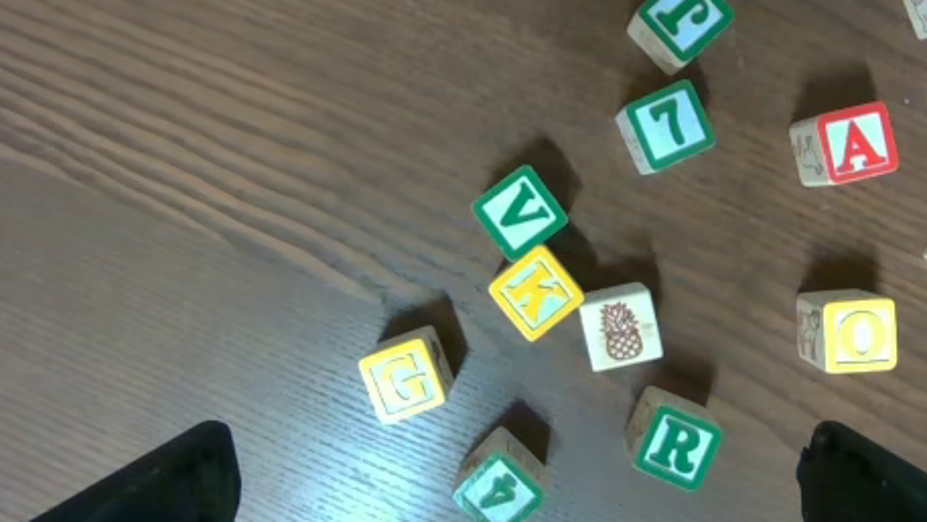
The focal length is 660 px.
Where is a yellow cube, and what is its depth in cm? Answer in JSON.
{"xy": [538, 295], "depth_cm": 27.7}
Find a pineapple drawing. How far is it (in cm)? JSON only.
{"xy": [623, 346], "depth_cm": 27.7}
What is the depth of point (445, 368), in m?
0.301
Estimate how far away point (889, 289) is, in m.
0.303
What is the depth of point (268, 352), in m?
0.313
